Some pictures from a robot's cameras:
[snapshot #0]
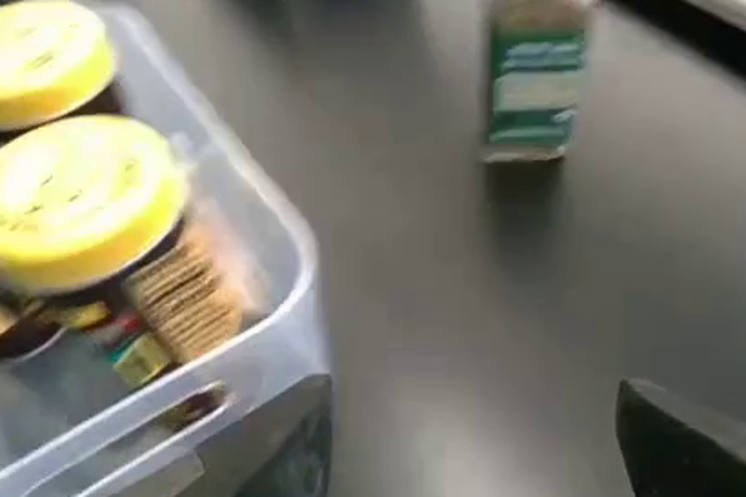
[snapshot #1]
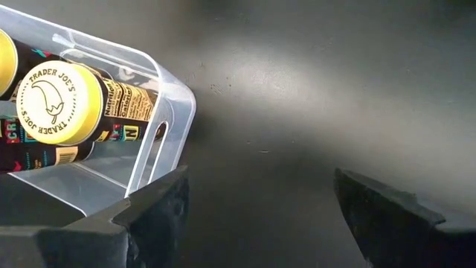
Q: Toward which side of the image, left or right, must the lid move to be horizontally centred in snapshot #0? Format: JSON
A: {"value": "right"}
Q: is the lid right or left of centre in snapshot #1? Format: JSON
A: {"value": "left"}
